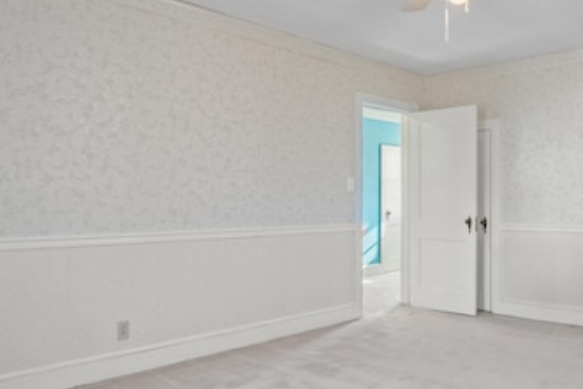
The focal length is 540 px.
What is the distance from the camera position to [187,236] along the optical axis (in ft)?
13.1

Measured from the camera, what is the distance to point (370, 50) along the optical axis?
4.88 metres

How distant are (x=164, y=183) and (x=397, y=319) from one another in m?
2.43

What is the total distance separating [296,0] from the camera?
149 inches

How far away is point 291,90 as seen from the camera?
4.59m

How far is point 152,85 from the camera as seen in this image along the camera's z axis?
3822 mm

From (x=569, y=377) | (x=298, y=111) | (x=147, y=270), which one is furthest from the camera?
(x=298, y=111)

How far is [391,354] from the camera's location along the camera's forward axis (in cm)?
379

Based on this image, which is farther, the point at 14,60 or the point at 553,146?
the point at 553,146

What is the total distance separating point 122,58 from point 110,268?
1.32m

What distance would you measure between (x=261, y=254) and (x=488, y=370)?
1.95 m

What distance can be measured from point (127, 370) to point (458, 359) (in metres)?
2.16

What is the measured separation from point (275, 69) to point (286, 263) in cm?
158

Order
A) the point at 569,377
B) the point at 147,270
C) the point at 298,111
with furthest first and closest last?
the point at 298,111 > the point at 147,270 > the point at 569,377

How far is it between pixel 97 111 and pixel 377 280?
4.77 m

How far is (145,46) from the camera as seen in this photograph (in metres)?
3.79

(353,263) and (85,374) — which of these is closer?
(85,374)

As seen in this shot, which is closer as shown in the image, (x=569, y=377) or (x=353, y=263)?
(x=569, y=377)

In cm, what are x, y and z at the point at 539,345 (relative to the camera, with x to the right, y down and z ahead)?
(188, 115, 383)

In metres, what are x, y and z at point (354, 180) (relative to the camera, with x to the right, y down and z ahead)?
(0.61, -0.13, 5.02)

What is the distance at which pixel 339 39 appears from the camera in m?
4.62

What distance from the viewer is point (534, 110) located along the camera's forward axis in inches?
190

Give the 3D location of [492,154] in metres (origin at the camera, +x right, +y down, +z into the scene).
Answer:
(2.00, -0.41, 5.14)
